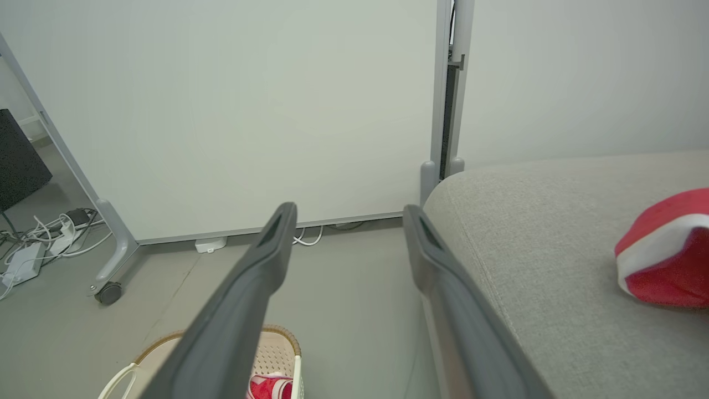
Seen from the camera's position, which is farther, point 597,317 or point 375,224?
point 375,224

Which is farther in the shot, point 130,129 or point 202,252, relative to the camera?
point 202,252

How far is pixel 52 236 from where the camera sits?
1.009m

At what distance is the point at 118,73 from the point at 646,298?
941 mm

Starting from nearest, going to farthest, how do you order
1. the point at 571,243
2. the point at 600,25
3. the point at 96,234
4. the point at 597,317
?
the point at 597,317, the point at 571,243, the point at 600,25, the point at 96,234

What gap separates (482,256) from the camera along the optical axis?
31.5cm

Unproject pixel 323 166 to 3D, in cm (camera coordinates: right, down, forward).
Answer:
(-8.1, -8.5, 74.2)

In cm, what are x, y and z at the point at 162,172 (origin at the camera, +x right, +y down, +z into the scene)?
(-52.3, -6.9, 73.0)

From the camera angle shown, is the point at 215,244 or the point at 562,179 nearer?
the point at 562,179

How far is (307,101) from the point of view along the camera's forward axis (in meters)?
0.649

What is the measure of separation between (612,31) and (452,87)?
14.50 inches

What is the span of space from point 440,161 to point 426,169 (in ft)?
0.149

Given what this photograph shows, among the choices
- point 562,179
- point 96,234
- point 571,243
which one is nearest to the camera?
point 571,243

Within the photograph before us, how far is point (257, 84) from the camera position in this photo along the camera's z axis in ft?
2.041

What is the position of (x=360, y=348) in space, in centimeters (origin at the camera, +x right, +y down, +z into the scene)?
(1.8, 32.7, 57.9)

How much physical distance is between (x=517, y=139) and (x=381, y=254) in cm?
49.1

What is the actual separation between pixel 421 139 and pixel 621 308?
0.559 m

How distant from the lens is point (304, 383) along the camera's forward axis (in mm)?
529

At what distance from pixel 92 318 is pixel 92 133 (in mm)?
502

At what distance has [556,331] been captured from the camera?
0.221 meters

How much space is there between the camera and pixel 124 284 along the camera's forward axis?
2.629 ft

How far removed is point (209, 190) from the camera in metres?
0.770

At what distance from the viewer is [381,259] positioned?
0.792 meters
